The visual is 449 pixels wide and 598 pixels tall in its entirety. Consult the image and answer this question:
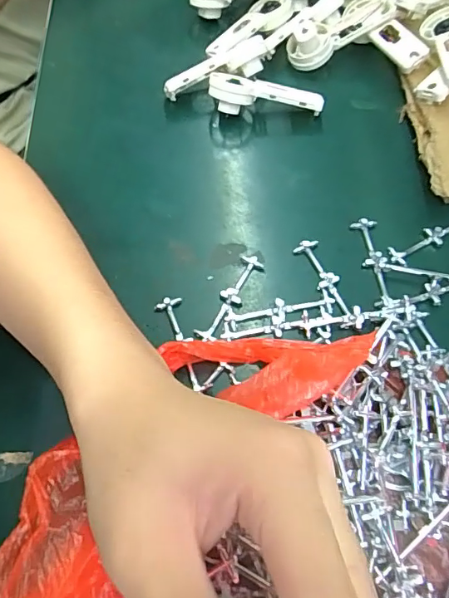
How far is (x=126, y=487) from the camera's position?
15.1 centimetres

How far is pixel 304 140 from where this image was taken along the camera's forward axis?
40.2 cm

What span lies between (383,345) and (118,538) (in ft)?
0.691

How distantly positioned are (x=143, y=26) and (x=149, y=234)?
0.891 ft

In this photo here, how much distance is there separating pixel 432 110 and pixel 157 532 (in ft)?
1.230

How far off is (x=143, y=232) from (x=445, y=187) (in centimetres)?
22.0

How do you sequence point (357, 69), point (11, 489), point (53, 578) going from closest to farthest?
point (53, 578) → point (11, 489) → point (357, 69)

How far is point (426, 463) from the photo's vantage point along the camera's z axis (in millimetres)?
263

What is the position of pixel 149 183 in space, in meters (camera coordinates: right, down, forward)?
(-0.059, -0.090, 0.376)

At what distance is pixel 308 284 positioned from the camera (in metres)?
0.329

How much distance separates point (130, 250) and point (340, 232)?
153mm

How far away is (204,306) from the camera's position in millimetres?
325

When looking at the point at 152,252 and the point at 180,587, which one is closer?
the point at 180,587

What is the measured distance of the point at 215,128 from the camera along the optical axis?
0.415 metres

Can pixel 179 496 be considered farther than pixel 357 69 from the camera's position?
No

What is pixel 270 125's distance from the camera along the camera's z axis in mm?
420

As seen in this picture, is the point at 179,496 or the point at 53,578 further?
the point at 53,578

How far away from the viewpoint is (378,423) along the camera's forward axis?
0.892 ft

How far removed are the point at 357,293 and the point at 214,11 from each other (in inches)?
12.47

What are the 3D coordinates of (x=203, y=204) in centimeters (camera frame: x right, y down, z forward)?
(-1.6, -7.1, 36.4)

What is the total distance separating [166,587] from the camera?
0.134 meters

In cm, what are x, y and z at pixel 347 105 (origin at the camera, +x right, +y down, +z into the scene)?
(10.5, -16.6, 41.4)

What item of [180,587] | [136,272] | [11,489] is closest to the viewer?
[180,587]
